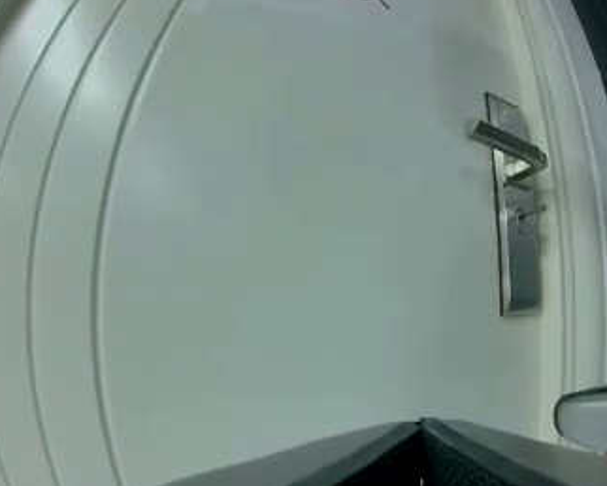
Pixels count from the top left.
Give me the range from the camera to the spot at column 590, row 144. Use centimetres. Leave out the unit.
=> 30
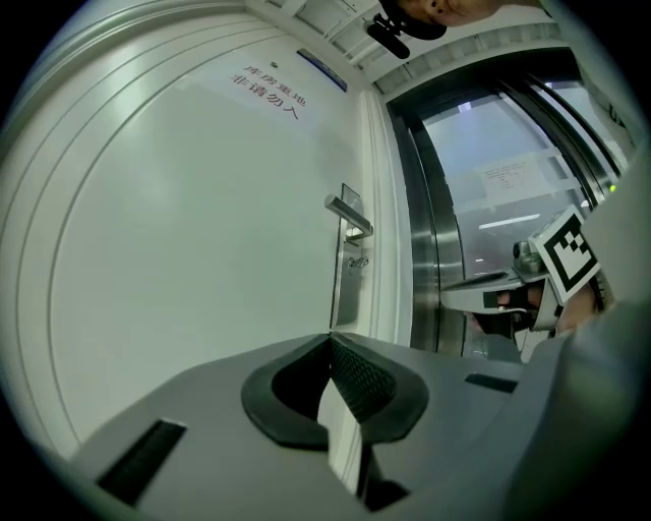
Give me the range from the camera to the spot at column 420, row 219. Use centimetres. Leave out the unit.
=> 59
